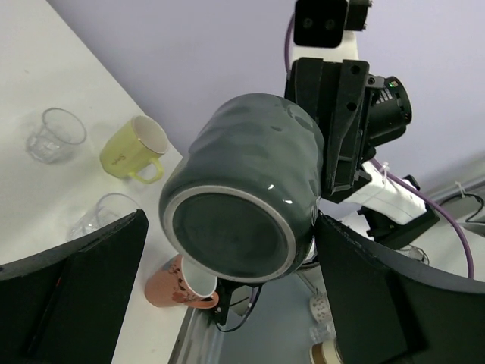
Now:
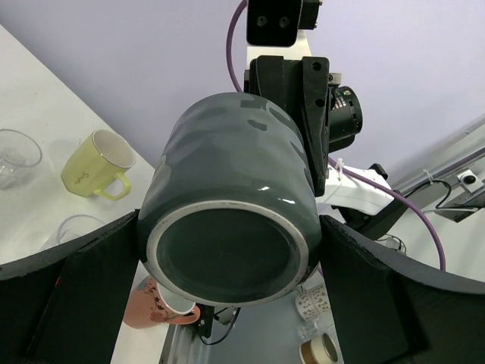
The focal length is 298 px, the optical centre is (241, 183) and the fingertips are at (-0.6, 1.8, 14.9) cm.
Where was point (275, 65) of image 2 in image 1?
[314, 67]
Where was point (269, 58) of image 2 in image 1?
[309, 60]
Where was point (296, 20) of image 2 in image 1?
[342, 22]
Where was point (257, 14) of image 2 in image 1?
[303, 16]
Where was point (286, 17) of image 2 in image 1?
[332, 20]
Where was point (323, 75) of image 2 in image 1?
[360, 79]
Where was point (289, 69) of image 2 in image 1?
[329, 70]
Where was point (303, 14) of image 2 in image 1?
[350, 16]
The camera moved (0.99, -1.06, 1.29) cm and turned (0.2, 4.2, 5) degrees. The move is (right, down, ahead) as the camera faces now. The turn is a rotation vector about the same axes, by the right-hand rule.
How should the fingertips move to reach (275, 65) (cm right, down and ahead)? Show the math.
Match in image 1: (314, 67)
Lens distortion: small
Corrected for the turn = (314, 67) rotated by (-0.2, -4.2, -5) degrees = (281, 65)
Shift in x = 281 - 275 = 6 px, too small to triangulate
Depth ~ 22.3 cm
Right of the camera = (x - centre x) * depth / focal length = (275 - 241) * 22.3 / 298 = 2.5 cm
Down from the camera = (y - centre y) * depth / focal length = (65 - 183) * 22.3 / 298 = -8.8 cm
From the fingertips = (right, down, depth) - fingertips = (2.5, -8.8, 22.3) - (-0.6, 1.8, 14.9) = (3.1, -10.6, 7.4) cm
Would the fingertips close on that exact spot? no
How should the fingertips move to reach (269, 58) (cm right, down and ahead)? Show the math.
Match in image 1: (309, 60)
Lens distortion: too large to triangulate
Depth ~ 22.5 cm
Right of the camera = (x - centre x) * depth / focal length = (269 - 241) * 22.5 / 298 = 2.1 cm
Down from the camera = (y - centre y) * depth / focal length = (58 - 183) * 22.5 / 298 = -9.4 cm
From the fingertips = (right, down, depth) - fingertips = (2.1, -9.4, 22.5) - (-0.6, 1.8, 14.9) = (2.7, -11.2, 7.6) cm
Would the fingertips close on that exact spot? no
